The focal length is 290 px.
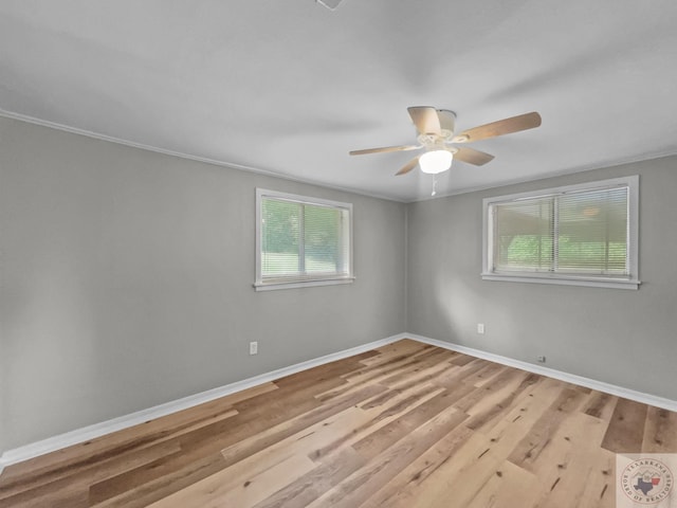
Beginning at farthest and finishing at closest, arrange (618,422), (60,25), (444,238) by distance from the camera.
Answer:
1. (444,238)
2. (618,422)
3. (60,25)

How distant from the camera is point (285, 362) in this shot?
10.8 feet

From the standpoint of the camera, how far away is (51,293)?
203 centimetres

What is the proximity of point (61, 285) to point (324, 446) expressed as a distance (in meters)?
2.21

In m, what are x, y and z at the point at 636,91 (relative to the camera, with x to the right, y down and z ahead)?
(1.65, -0.90, 1.60)

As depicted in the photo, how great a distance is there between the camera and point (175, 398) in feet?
8.34

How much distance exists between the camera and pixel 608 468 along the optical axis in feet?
6.03

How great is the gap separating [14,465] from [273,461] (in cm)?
166

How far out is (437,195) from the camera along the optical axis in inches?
166

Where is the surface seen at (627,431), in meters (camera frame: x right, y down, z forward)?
(2.23, 1.37, 2.22)

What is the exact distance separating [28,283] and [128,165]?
1.07m

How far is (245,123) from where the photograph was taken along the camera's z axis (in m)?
2.01

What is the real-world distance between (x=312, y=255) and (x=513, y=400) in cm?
257

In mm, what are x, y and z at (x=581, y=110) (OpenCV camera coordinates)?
(1533, -905, 1818)

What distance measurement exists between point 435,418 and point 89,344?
279 centimetres

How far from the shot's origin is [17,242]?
193 cm

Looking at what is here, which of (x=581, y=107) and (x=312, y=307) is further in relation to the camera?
(x=312, y=307)

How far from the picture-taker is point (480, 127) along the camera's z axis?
5.29 feet

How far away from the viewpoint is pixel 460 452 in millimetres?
2006

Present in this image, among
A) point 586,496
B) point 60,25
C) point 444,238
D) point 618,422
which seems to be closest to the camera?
point 60,25

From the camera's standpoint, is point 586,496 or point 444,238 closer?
point 586,496

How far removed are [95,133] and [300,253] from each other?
2125 millimetres
